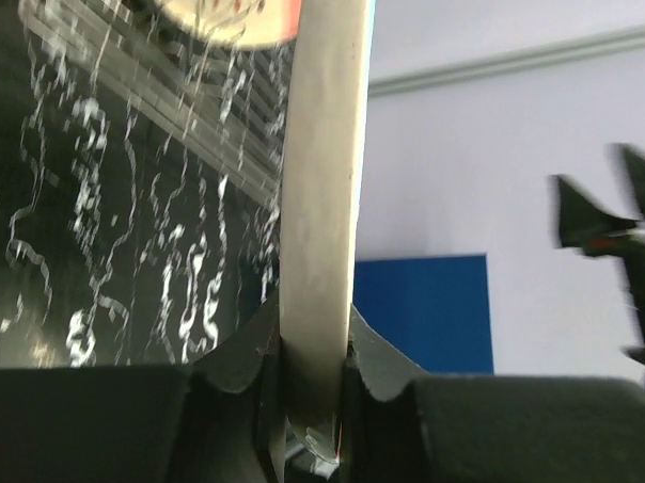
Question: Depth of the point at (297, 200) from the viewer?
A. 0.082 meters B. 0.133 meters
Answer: A.

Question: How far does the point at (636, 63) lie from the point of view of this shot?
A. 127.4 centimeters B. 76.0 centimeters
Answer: B.

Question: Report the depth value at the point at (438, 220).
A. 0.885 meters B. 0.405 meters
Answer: A.

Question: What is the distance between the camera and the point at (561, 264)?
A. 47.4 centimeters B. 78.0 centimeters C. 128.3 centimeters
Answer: B.

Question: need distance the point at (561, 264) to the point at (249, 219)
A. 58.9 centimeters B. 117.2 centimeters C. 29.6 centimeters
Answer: A.

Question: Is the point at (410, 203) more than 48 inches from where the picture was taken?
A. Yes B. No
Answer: B.

